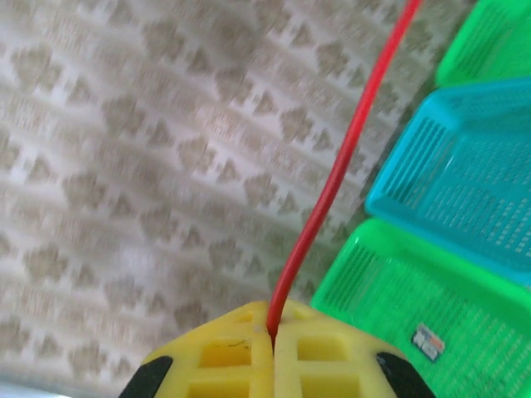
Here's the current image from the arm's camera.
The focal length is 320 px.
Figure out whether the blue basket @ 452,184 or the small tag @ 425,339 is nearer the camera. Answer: That's the small tag.
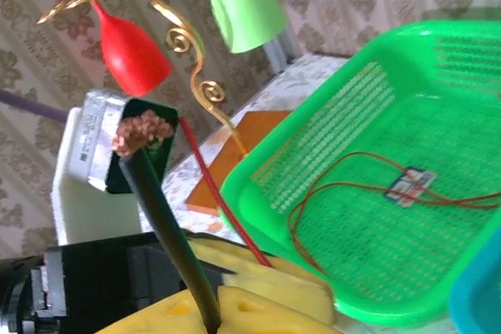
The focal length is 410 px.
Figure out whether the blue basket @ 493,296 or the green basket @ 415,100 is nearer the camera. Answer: That's the blue basket.
